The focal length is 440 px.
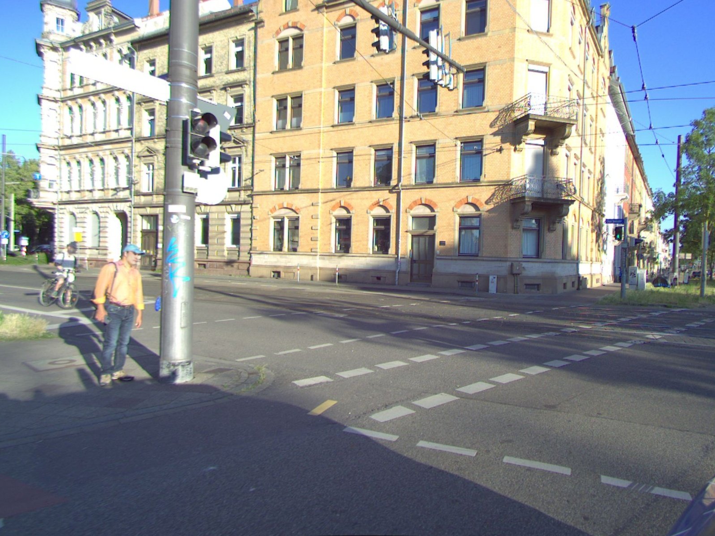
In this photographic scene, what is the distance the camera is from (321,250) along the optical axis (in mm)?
25092

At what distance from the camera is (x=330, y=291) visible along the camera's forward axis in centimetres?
2036

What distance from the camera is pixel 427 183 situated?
22126 millimetres

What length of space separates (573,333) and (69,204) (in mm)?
38425

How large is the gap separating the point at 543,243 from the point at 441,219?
4956mm

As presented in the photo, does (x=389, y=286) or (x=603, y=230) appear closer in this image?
(x=389, y=286)

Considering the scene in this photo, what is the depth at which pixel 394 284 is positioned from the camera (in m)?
23.1

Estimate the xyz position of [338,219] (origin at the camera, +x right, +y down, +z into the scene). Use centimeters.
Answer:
(-107, -263, 2484)

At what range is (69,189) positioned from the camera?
1397 inches

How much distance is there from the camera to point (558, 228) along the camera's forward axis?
69.1ft

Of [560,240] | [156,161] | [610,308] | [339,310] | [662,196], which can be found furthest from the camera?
[156,161]

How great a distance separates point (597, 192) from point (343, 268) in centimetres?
1826

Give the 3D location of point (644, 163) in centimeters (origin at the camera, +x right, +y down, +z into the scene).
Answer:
(3845, -1351, 5860)

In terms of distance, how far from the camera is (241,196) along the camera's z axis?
2766cm

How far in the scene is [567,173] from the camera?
899 inches

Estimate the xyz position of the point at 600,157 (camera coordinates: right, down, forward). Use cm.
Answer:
(1658, -730, 2984)

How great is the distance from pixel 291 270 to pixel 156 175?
13021 millimetres

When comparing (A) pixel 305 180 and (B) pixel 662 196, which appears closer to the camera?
(A) pixel 305 180

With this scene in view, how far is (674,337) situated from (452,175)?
1377 cm

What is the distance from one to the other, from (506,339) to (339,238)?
57.5ft

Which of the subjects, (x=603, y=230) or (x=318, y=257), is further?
(x=603, y=230)

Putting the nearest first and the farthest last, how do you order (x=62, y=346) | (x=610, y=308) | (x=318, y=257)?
(x=62, y=346) → (x=610, y=308) → (x=318, y=257)

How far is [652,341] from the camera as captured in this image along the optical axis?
8.88 meters
